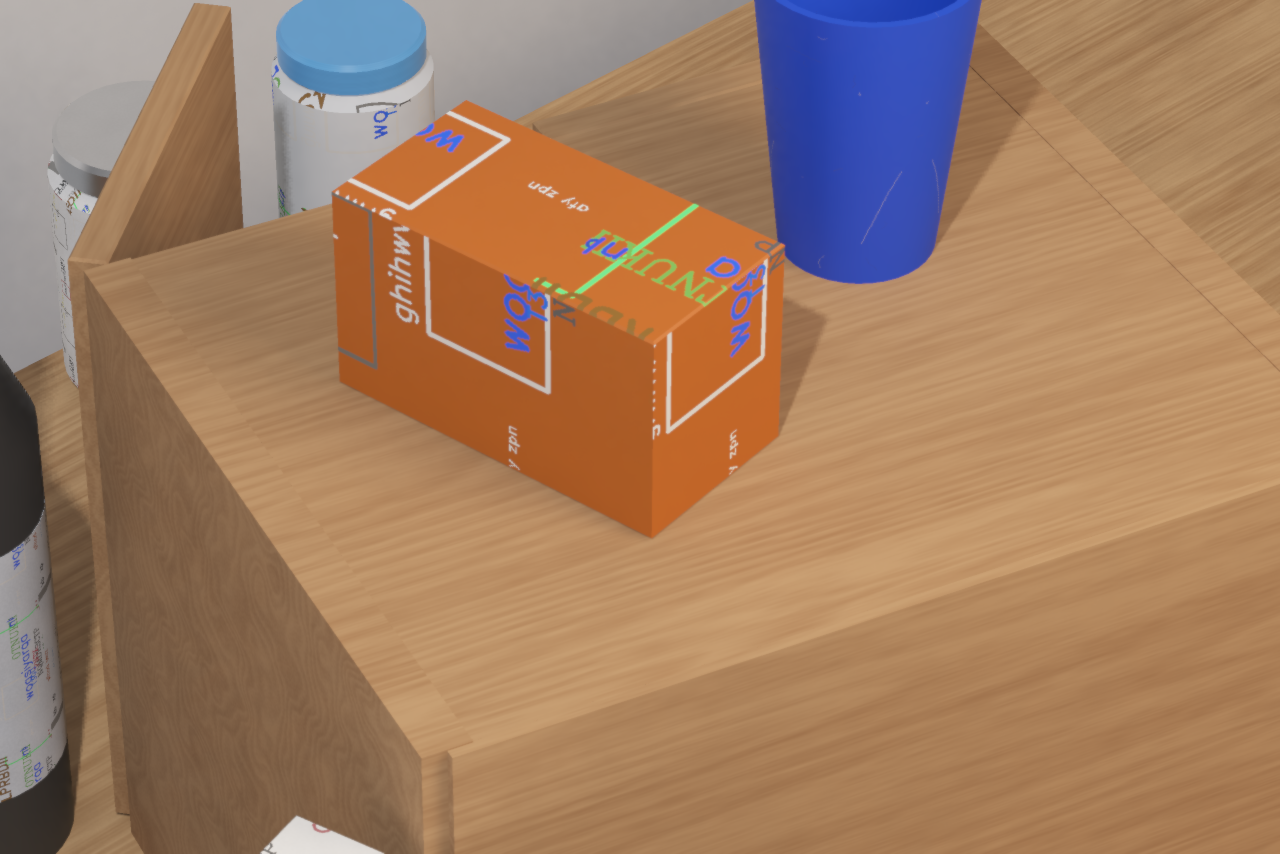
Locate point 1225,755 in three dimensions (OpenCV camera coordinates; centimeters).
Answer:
(19.4, 10.9, 149.1)

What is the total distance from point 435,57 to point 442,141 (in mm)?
891

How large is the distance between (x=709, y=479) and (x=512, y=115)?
992 millimetres

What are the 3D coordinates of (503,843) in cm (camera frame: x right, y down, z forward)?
(-4.1, 12.5, 135.1)

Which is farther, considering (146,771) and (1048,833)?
(146,771)

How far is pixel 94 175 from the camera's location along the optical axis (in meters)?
1.79

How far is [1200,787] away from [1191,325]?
15.4 centimetres

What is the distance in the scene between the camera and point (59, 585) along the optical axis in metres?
1.78

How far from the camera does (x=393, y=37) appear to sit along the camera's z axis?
183.6cm

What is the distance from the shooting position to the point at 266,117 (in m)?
2.25

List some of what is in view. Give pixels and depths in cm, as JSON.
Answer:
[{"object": "box", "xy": [559, 315], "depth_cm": 137.4}]

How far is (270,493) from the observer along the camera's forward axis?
141.6cm

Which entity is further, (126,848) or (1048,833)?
(126,848)

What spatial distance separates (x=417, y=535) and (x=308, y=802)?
0.336 feet

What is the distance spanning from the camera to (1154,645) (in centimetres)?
144.1

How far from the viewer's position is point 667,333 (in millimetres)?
1357

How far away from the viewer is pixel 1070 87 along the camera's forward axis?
2064 mm

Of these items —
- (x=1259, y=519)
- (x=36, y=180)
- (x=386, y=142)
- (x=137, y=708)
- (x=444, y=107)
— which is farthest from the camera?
(x=444, y=107)
